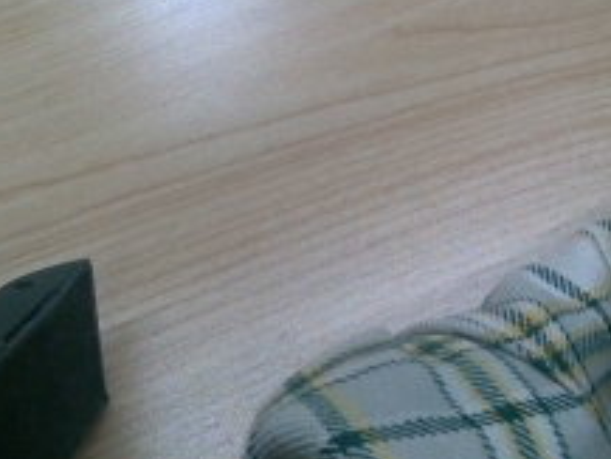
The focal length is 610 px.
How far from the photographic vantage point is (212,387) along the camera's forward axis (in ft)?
0.327

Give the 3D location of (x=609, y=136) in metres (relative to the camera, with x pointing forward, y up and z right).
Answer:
(0.128, 0.019, 0.064)

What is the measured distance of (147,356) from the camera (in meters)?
0.102

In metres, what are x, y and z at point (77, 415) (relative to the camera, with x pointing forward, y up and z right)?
(0.079, -0.024, -0.030)

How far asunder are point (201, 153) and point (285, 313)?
0.128 ft

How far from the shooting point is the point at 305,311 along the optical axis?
107 mm

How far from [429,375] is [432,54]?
0.295 feet

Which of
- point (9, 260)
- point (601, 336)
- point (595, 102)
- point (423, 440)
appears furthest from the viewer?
point (595, 102)

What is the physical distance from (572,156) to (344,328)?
0.200ft

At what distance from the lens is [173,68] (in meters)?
0.136

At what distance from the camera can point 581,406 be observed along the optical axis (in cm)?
7.0

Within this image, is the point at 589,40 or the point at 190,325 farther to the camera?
the point at 589,40

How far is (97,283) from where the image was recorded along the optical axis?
109mm

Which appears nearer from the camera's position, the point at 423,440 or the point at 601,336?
the point at 423,440

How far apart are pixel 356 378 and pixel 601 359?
0.040 metres

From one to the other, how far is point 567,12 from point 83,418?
137mm

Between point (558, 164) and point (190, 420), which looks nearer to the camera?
point (190, 420)

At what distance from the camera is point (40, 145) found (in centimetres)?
12.5

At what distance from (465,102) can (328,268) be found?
5.0 centimetres

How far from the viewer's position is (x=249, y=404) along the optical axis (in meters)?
0.098

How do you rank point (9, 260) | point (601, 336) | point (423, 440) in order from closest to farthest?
1. point (423, 440)
2. point (601, 336)
3. point (9, 260)

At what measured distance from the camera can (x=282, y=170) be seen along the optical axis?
12.2cm

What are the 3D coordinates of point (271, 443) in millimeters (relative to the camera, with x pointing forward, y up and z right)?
(69, -24, -4)
